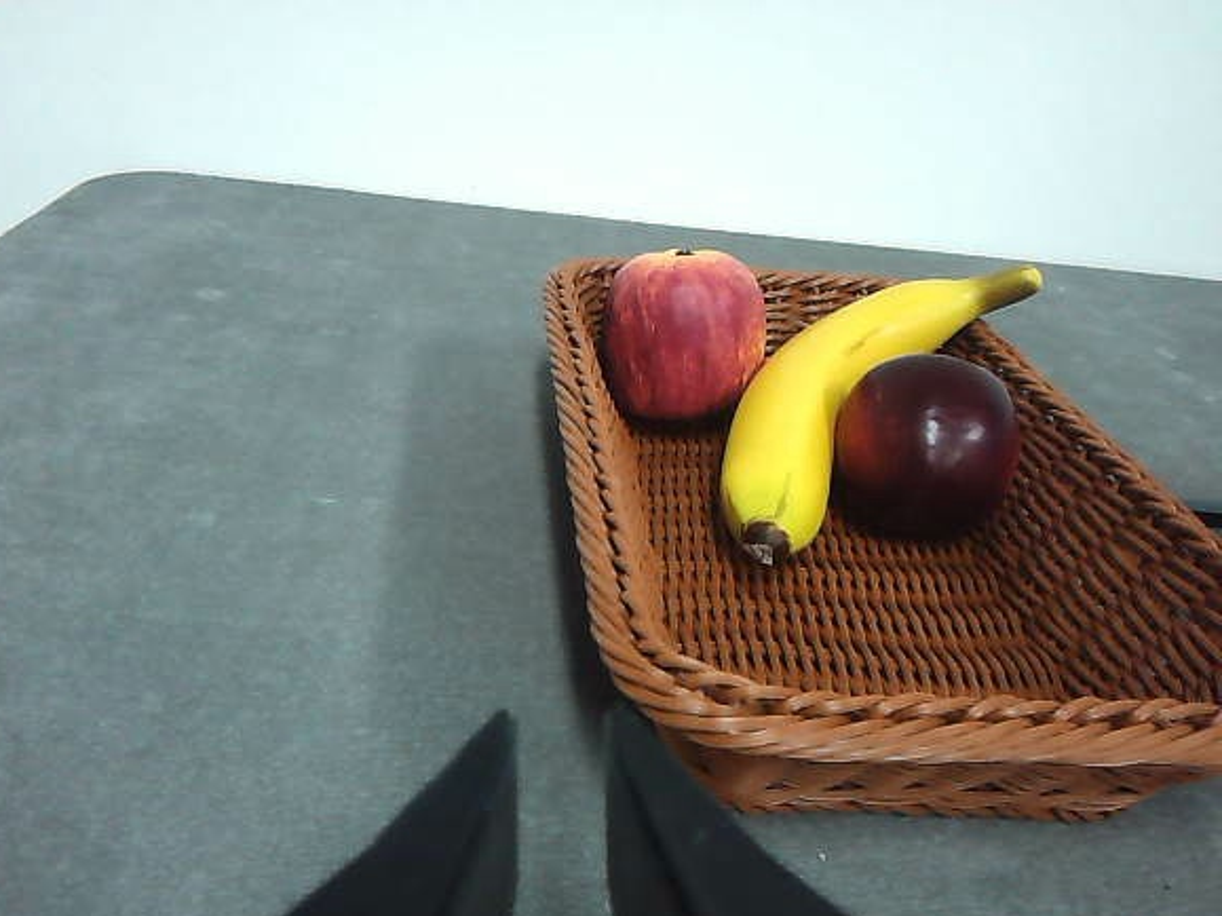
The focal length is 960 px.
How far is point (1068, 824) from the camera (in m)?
0.270
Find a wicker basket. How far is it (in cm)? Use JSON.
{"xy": [885, 720], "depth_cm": 20.9}
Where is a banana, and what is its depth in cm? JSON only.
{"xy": [822, 404], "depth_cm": 36.4}
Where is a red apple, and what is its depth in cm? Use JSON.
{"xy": [684, 330], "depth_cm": 37.8}
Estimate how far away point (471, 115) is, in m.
0.668
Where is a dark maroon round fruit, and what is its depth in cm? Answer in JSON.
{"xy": [927, 437], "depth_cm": 33.4}
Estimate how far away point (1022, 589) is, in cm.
33.5
